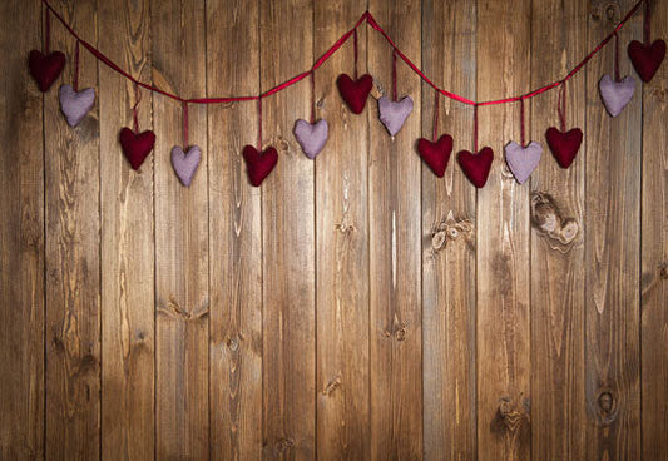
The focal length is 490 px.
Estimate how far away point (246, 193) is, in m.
0.813
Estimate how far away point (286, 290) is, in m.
0.813
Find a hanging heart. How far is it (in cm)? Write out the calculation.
Pixel: (135, 145)
Endpoints: (130, 129), (138, 168)
Size in the image = sqrt((138 - 130)^2 + (168 - 129)^2) = 40 px
Physical size: about 6.5 cm
Distance from the camera = focal length * physical size / size in the image = 490 * 6.5 / 40 = 79.6 cm
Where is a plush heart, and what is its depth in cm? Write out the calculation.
Pixel: (647, 58)
Endpoints: (643, 80), (656, 40)
Size in the image = sqrt((656 - 643)^2 + (80 - 40)^2) = 42 px
Physical size: about 6.8 cm
Distance from the camera = focal length * physical size / size in the image = 490 * 6.8 / 42 = 79.3 cm
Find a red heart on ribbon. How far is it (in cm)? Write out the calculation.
Pixel: (436, 153)
Endpoints: (434, 142), (440, 177)
Size in the image = sqrt((440 - 434)^2 + (177 - 142)^2) = 36 px
Physical size: about 5.8 cm
Distance from the camera = focal length * physical size / size in the image = 490 * 5.8 / 36 = 78.9 cm
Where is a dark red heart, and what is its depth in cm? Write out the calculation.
Pixel: (45, 68)
Endpoints: (41, 92), (48, 54)
Size in the image = sqrt((48 - 41)^2 + (92 - 54)^2) = 39 px
Physical size: about 6.3 cm
Distance from the camera = focal length * physical size / size in the image = 490 * 6.3 / 39 = 79.2 cm
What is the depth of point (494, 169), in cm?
81.1
